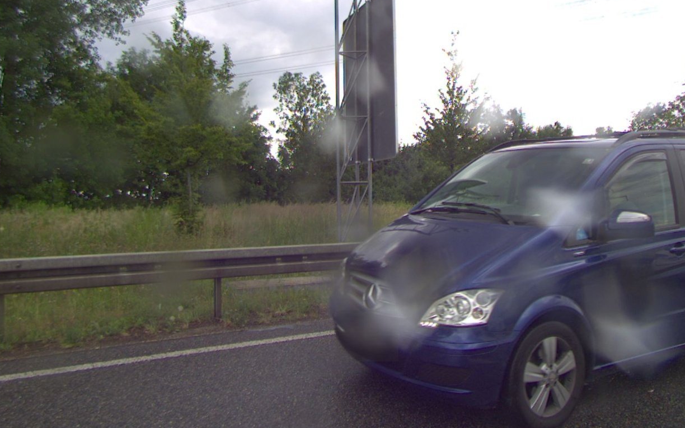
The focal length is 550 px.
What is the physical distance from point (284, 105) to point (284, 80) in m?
1.72

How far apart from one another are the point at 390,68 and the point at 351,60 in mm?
1296

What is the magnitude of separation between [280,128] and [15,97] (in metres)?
17.1

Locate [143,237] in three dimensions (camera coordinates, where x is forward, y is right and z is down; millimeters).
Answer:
(11866, -4197, 461)

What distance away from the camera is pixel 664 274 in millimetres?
3941

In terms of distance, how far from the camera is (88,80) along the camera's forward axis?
2764 centimetres

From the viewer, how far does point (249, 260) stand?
624cm

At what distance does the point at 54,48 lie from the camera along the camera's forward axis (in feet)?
86.4

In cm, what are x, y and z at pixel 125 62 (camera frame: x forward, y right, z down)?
(3829, -1503, -1016)

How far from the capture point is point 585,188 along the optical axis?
598 cm

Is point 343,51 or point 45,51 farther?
point 45,51

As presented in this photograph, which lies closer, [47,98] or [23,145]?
[23,145]

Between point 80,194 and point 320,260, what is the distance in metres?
27.1

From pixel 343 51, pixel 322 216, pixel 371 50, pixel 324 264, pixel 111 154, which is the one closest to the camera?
pixel 324 264

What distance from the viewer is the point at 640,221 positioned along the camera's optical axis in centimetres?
397

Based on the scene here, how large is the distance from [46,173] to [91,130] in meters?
3.20

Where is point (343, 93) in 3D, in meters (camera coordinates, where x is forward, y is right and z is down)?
(8.85, 0.01, -1.88)

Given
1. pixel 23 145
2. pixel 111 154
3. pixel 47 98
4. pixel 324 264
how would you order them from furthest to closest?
pixel 111 154, pixel 47 98, pixel 23 145, pixel 324 264

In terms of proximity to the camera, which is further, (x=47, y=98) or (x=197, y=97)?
(x=47, y=98)

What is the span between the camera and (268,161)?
39.4m

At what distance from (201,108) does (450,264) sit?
10.4 metres

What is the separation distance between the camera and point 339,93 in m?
8.86

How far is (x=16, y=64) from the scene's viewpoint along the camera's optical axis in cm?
2486
